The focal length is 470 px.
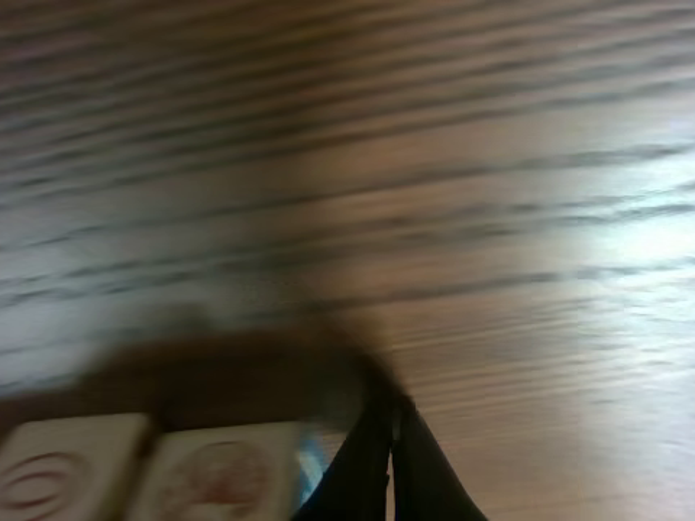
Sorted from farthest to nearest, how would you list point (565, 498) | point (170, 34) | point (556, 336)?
point (565, 498), point (556, 336), point (170, 34)

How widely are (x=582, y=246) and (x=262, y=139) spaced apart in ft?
0.163

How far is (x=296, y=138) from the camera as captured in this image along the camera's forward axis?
0.064 m

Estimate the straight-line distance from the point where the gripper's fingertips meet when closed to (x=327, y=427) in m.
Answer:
0.013

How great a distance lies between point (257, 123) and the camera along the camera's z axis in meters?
0.063

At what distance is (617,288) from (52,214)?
0.089 metres

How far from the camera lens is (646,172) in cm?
6.2

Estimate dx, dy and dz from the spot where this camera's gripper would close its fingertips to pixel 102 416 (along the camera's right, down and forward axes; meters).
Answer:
(-0.056, -0.004, 0.002)

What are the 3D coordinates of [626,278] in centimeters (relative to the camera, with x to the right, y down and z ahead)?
(4.5, 0.3, 7.2)

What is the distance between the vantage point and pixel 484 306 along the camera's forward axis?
0.078 metres

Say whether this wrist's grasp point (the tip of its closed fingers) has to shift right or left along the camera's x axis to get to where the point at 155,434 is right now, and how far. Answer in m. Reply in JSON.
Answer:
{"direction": "left", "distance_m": 0.046}

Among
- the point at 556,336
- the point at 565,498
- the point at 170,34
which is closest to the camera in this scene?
the point at 170,34

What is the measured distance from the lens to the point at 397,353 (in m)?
0.085

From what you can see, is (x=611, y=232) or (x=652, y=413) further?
(x=652, y=413)

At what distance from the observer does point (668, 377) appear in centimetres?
8.4

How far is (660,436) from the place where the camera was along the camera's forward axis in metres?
0.094

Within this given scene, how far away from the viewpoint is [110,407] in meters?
0.099

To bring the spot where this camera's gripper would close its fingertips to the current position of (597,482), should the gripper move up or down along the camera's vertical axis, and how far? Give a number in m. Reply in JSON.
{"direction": "down", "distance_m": 0.018}

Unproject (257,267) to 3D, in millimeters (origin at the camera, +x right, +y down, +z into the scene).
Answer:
(-14, 1, 76)

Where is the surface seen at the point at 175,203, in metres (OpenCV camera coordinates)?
(-0.025, -0.008, 0.071)

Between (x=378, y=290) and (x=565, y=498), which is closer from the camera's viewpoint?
(x=378, y=290)

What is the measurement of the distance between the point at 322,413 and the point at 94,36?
0.073 metres

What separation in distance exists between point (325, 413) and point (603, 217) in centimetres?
6.4

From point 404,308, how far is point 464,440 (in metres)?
0.039

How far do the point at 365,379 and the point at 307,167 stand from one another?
44mm

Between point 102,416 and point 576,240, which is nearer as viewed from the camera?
point 576,240

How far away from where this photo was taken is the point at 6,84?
63mm
